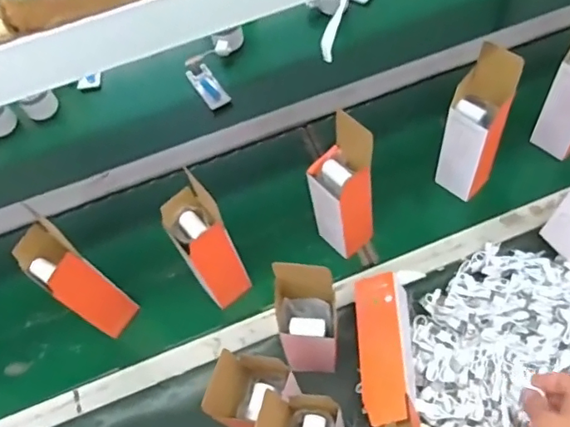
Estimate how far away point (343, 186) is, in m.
0.71
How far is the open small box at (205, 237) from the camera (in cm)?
74.8
